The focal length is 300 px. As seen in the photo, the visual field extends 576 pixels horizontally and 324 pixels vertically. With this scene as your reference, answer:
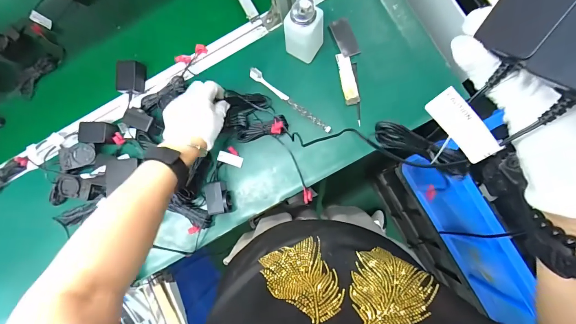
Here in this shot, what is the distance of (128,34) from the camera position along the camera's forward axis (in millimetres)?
621

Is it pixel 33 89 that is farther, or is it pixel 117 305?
pixel 33 89

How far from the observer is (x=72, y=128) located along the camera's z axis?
23.44 inches

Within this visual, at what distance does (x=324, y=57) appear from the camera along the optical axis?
0.55 meters

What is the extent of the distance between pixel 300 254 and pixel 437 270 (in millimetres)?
907

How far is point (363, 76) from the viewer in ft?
1.88

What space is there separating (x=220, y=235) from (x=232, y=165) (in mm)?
130

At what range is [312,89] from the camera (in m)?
0.55

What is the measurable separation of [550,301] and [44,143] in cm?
75.9

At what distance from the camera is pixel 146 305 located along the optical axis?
29.09 inches

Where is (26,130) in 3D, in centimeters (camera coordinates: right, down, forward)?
(-53.0, -6.3, 60.4)

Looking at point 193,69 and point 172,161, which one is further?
point 193,69

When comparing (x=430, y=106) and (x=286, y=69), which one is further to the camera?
(x=286, y=69)

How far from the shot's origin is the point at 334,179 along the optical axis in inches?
50.19

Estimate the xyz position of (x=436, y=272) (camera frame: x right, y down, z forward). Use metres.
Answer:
(0.501, 0.372, 1.001)

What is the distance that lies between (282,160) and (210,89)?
0.18 metres

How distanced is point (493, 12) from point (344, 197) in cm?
117.2

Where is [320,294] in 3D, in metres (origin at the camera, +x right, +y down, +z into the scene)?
(0.025, 0.103, 0.231)

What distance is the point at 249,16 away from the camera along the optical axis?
0.56 meters

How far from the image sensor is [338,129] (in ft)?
1.77

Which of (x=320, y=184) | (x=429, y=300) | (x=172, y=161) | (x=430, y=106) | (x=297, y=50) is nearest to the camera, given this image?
(x=430, y=106)

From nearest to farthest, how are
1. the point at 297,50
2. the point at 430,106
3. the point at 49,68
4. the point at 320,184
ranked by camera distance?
the point at 430,106 < the point at 297,50 < the point at 49,68 < the point at 320,184

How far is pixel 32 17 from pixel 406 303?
0.80m
